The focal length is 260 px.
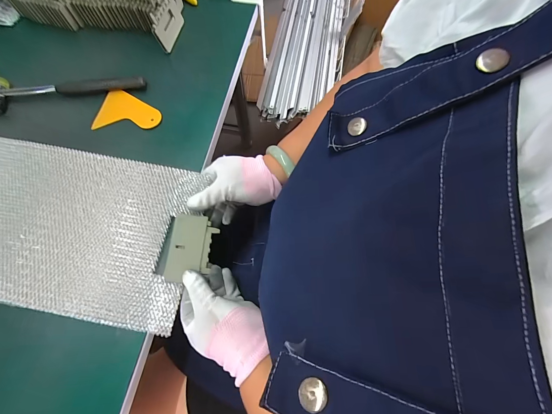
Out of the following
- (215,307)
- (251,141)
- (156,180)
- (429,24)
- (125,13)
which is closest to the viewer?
(429,24)

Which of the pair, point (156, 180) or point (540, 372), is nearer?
point (540, 372)

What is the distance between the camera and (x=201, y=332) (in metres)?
0.284

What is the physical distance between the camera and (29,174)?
0.356m

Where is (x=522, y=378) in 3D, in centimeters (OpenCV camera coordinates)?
(10.0, 7.0, 10.7)

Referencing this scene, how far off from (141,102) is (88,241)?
9.02 inches

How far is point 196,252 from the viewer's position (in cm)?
33.2

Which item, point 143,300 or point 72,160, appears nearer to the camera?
point 143,300

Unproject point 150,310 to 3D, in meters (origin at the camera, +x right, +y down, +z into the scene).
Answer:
(-0.147, 0.122, 0.308)

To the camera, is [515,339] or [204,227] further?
[204,227]

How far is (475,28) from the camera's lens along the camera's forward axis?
0.157 meters

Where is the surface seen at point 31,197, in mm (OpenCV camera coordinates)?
(-321, -12, 346)

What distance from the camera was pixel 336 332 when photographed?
154 millimetres

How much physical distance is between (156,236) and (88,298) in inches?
4.03

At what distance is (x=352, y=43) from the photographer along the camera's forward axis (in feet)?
2.874

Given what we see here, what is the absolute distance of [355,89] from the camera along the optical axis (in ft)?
0.726

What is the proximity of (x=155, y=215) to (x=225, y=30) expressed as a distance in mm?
429

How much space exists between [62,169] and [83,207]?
2.44 inches

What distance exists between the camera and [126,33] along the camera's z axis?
1.497 ft

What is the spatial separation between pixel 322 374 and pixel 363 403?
0.022m

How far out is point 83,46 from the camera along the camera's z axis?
0.455 m

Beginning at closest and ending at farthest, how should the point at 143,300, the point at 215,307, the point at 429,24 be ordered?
the point at 429,24
the point at 215,307
the point at 143,300

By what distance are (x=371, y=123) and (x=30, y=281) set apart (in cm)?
41.3
